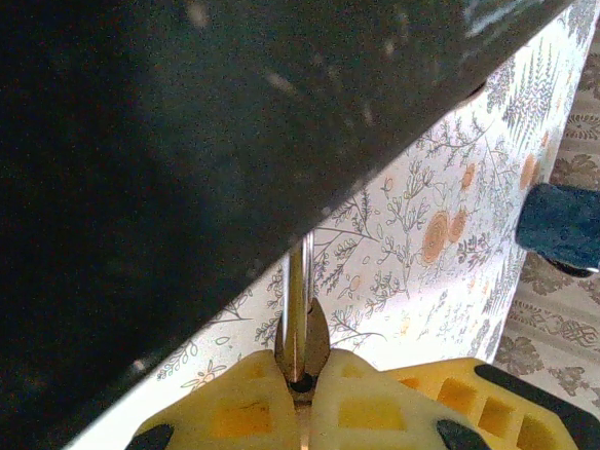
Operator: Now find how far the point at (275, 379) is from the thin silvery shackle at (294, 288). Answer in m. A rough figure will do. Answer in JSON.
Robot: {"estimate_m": 0.02}
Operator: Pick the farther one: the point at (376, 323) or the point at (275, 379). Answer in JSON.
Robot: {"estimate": "point at (376, 323)"}
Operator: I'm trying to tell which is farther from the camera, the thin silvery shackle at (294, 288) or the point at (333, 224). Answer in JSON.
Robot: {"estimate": "point at (333, 224)"}
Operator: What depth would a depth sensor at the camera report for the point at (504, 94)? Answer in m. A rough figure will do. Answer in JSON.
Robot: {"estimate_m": 0.31}
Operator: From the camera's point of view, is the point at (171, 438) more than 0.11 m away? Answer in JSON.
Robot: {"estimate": false}
